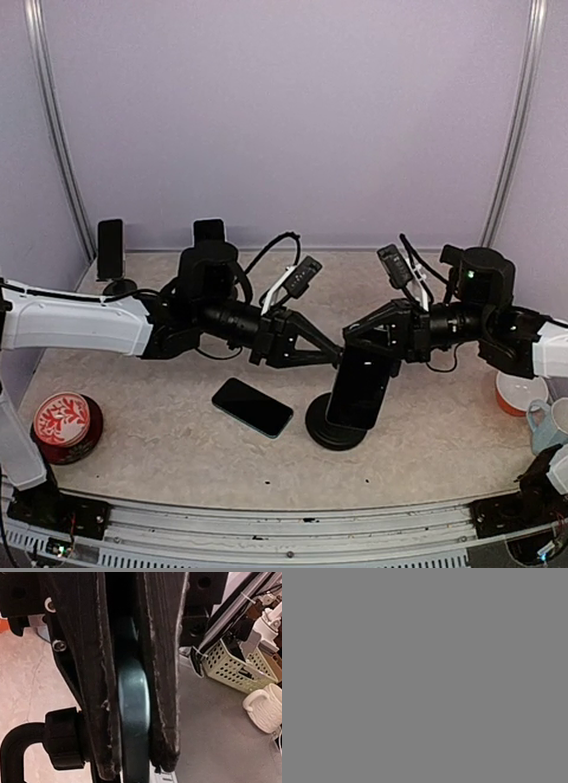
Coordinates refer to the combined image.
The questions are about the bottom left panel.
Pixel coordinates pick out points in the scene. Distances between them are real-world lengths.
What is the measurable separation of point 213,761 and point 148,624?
514 millimetres

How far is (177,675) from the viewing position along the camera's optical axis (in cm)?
8.4

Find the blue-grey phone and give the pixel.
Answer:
(134, 720)

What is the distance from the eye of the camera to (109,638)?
0.279 ft

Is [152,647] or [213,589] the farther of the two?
[213,589]

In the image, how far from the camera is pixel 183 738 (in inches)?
21.75

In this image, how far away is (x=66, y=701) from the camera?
1.488ft

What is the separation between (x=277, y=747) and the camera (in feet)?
2.458

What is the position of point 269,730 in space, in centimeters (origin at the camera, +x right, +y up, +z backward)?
(31.5, -13.1, -75.5)

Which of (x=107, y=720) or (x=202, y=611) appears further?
(x=202, y=611)

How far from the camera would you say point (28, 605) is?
0.431ft

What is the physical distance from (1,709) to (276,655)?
3399 millimetres

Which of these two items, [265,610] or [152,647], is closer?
[152,647]

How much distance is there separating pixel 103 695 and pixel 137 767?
0.022 meters

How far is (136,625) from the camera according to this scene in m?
0.097

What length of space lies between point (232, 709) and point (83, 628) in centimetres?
69.9

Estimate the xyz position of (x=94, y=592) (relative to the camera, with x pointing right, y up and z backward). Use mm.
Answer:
(-13, 24, -89)

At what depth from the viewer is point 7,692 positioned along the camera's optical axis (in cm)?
40.1
